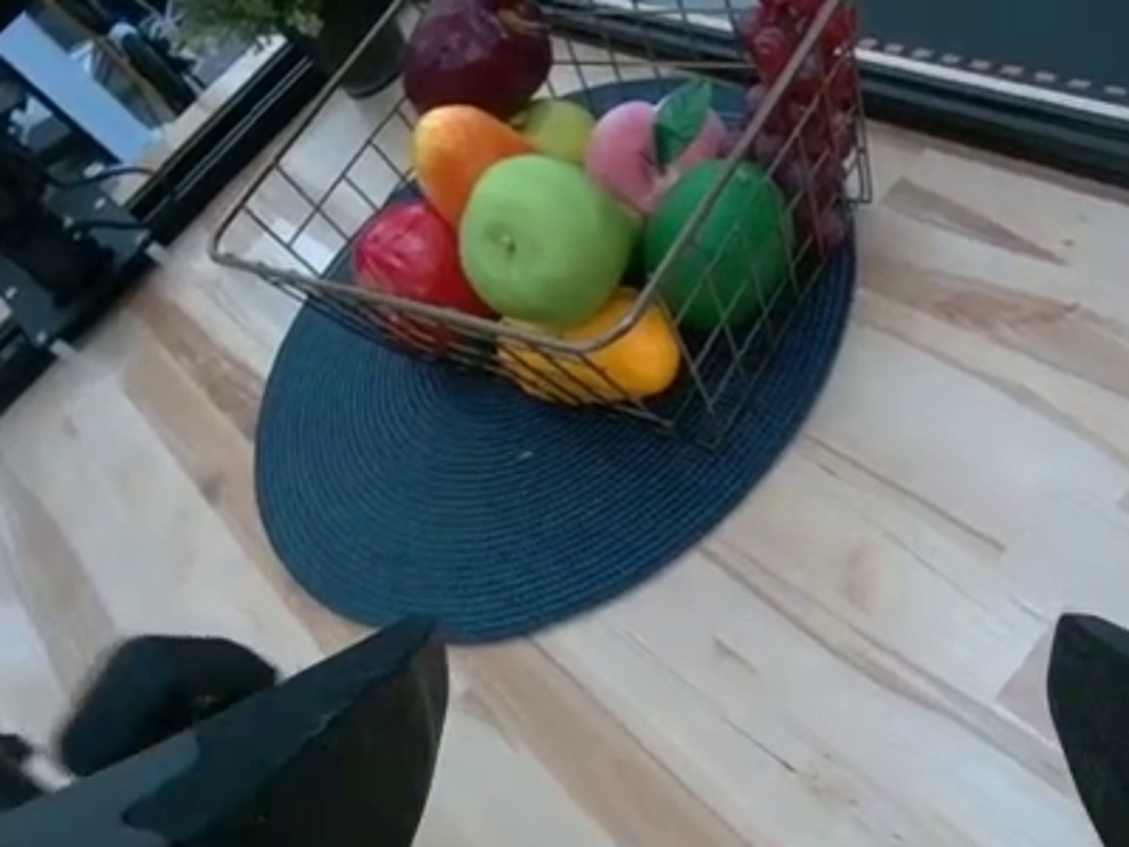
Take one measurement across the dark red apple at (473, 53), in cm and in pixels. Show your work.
True size: about 7.5 cm
Edges: (407, 53), (551, 53)
Apparent size = 551 - 407 = 144 px
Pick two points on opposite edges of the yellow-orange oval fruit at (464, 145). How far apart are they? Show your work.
True size: about 4.7 cm
Edges: (421, 186), (493, 119)
Apparent size = sqrt((493 - 421)^2 + (186 - 119)^2) = 98 px
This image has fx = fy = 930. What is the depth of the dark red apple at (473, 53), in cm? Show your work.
Distance = focal length * true size / apparent size = 930 * 7.5 / 144 = 48.4 cm
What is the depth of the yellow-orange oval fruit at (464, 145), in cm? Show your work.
Distance = focal length * true size / apparent size = 930 * 4.7 / 98 = 44.6 cm
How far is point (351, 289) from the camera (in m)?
0.404
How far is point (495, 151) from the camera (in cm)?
43.5
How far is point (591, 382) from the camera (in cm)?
41.0
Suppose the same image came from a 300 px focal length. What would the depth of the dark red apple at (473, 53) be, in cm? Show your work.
Distance = focal length * true size / apparent size = 300 * 7.5 / 144 = 15.6 cm
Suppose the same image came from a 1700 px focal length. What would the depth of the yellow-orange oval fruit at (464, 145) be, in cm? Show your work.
Distance = focal length * true size / apparent size = 1700 * 4.7 / 98 = 81.5 cm
